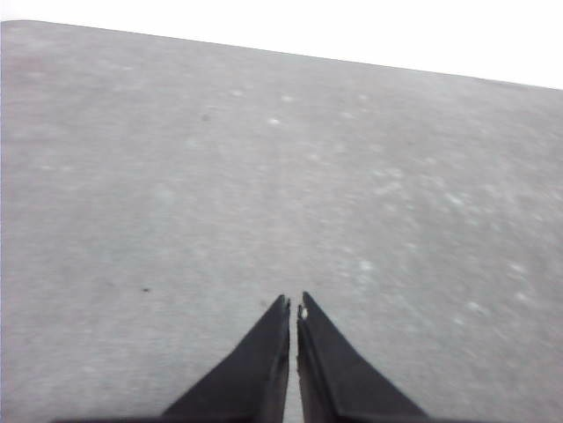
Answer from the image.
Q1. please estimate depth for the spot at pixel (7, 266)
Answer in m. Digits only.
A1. 0.250

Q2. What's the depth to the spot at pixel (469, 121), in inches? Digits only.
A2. 21.8

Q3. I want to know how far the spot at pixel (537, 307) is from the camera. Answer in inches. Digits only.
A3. 11.4

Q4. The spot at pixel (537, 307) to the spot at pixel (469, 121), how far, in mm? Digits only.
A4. 335

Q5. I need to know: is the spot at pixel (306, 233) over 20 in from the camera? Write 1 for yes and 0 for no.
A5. 0

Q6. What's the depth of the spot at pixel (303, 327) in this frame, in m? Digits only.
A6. 0.104

